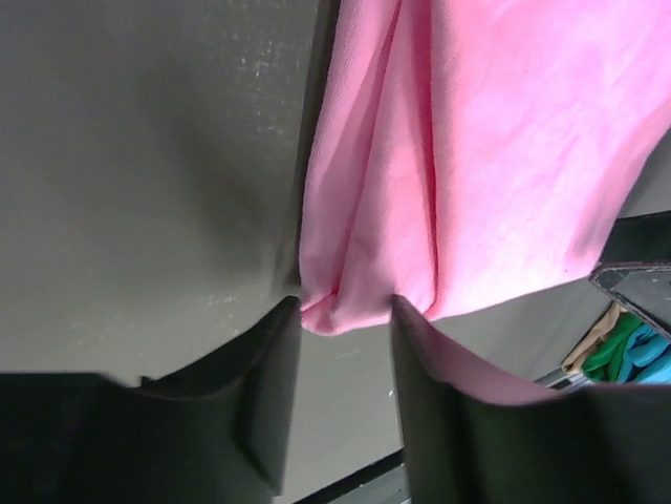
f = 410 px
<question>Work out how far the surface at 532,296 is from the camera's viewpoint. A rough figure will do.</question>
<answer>roughly 323 mm</answer>
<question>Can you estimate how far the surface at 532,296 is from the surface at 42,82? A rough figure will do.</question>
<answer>roughly 327 mm</answer>
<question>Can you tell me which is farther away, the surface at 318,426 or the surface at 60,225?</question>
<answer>the surface at 318,426</answer>
